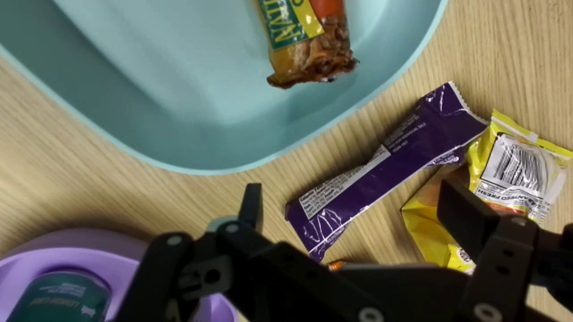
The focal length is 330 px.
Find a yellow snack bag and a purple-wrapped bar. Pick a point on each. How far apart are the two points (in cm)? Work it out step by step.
Yellow snack bag: at (512, 172), depth ≈ 20.0 cm
Purple-wrapped bar: at (432, 135), depth ≈ 19.6 cm
Difference in the image plane ≈ 5.5 cm
Depth difference = 20.0 - 19.6 = 0.4 cm
Total distance = √(difference in the image plane² + depth difference²) = √(5.5² + 0.4²) = 5.5 cm
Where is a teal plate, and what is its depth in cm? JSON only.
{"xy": [154, 67], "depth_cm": 17.3}
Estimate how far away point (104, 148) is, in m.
0.197
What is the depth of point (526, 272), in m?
0.082
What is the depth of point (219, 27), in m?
0.168
